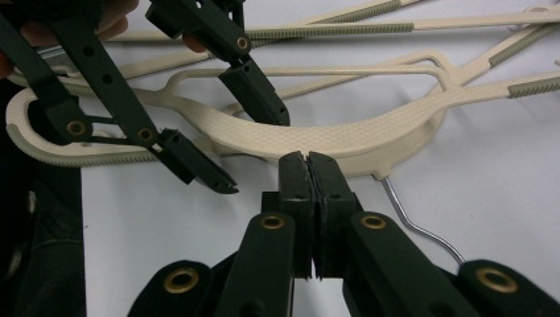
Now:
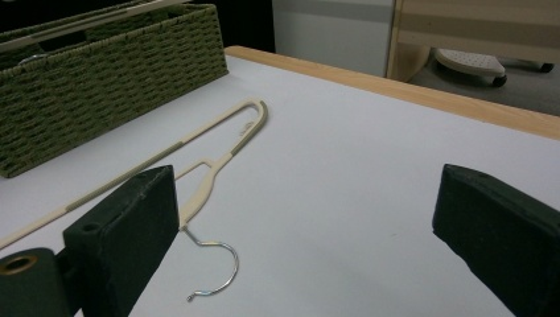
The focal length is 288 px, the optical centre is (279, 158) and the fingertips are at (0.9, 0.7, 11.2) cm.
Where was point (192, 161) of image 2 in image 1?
[412, 50]
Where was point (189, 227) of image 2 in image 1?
[392, 175]
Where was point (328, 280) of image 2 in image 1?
out of view
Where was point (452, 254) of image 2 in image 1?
out of view
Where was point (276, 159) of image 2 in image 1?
out of view
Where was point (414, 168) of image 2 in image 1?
out of view
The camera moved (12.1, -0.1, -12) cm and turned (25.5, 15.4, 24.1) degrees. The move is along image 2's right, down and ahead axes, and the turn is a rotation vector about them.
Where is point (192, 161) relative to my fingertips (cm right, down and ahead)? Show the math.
Match in image 1: (412, 50)
Lens distortion: small
Without the rotation = (412, 50) rotated by (-25.5, -15.4, -24.1) degrees = (299, 160)
Parallax in x = 299 - 192 = 107 px
Pixels from centre = 299 - 279 = 20 px
Depth = (focal length * move right - pixels from centre * move ahead) / parallax = (288 * 12.1 - 20 * (-12)) / 107 = (3484.8 - (-240)) / 107 = 3724.8 / 107 = 34.8 cm
Right of the camera = (x - centre x) * depth / focal length = (192 - 279) * 34.8 / 288 = -10.5 cm
Down from the camera = (y - centre y) * depth / focal length = (161 - 158) * 34.8 / 288 = 0.4 cm
Offset = (right, down, depth) - fingertips = (-10.5, 0.4, 34.8) - (0.9, 0.7, 11.2) = (-11.4, -0.3, 23.6) cm
Would closing now pinch that exact spot? no
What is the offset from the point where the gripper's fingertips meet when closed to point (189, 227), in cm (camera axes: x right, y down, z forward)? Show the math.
Match in image 1: (392, 175)
Lens distortion: small
Without the rotation = (392, 175) rotated by (-25.5, -15.4, -24.1) degrees = (341, 271)
Parallax in x = 341 - 189 = 152 px
Pixels from centre = 341 - 279 = 62 px
Depth = (focal length * move right - pixels from centre * move ahead) / parallax = (288 * 12.1 - 62 * (-12)) / 152 = (3484.8 - (-744)) / 152 = 4228.8 / 152 = 27.8 cm
Right of the camera = (x - centre x) * depth / focal length = (189 - 279) * 27.8 / 288 = -8.7 cm
Down from the camera = (y - centre y) * depth / focal length = (227 - 158) * 27.8 / 288 = 6.7 cm
Offset = (right, down, depth) - fingertips = (-8.7, 6.7, 27.8) - (0.9, 0.7, 11.2) = (-9.6, 6.0, 16.6) cm
Would closing now pinch that exact spot? no
